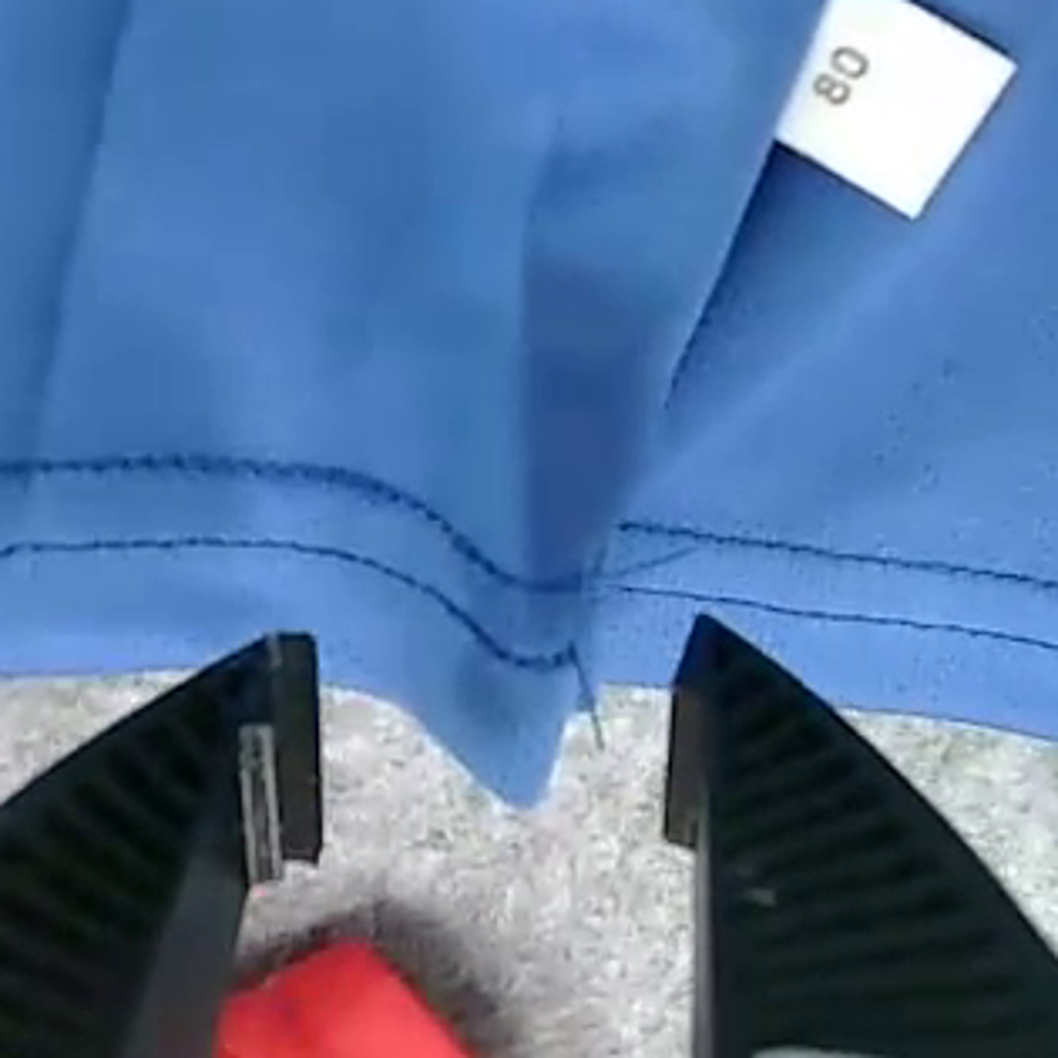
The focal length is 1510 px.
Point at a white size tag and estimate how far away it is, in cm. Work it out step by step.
Position in the image: (898, 95)
Edge pixels: (837, 177), (931, 14)
Size in the image = √((931 − 837)² + (177 − 14)²) = 188 px
True size ≈ 1.6 cm
Depth = focal length × true size / size in the image = 1510 × 1.6 / 188 = 12.9 cm
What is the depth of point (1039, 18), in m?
0.137
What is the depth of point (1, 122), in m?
0.130
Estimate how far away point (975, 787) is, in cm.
18.9
